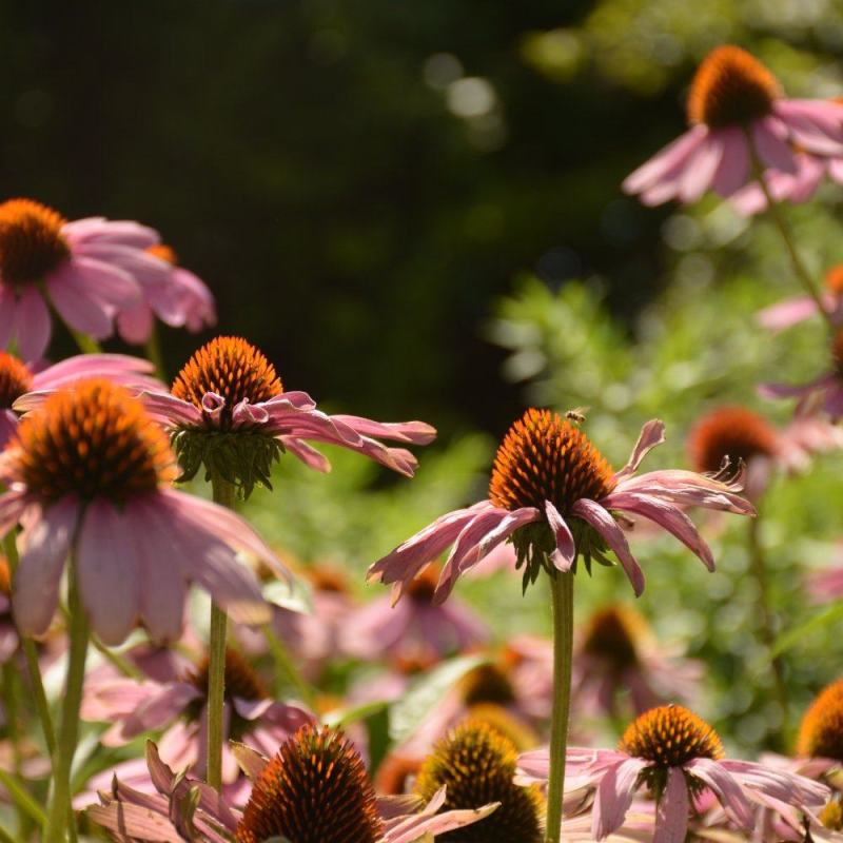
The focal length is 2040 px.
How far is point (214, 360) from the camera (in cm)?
55.4
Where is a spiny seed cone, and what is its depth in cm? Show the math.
Location: (91, 446)
Edge pixels: (8, 446), (169, 448)
Size in the image = sqrt((169 - 8)**2 + (448 - 446)**2) = 161 px
Real size ~ 3.6 cm
Distance from the camera = focal length * real size / size in the image = 2040 * 3.6 / 161 = 45.6 cm
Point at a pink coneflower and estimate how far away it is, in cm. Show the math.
Location: (561, 508)
Edge pixels: (371, 568), (734, 479)
Size in the image = sqrt((734 - 371)**2 + (568 - 479)**2) = 374 px
Real size ~ 9.6 cm
Distance from the camera = focal length * real size / size in the image = 2040 * 9.6 / 374 = 52.4 cm
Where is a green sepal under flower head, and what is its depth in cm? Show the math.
Location: (228, 456)
Edge pixels: (173, 448), (275, 462)
Size in the image = sqrt((275 - 173)**2 + (462 - 448)**2) = 103 px
Real size ~ 2.6 cm
Distance from the camera = focal length * real size / size in the image = 2040 * 2.6 / 103 = 51.5 cm
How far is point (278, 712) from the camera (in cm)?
61.3
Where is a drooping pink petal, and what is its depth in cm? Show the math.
Location: (109, 570)
Edge pixels: (102, 500), (114, 644)
Size in the image = sqrt((114 - 102)**2 + (644 - 500)**2) = 144 px
Real size ~ 3.1 cm
Distance from the camera = focal length * real size / size in the image = 2040 * 3.1 / 144 = 43.9 cm
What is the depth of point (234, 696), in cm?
64.7
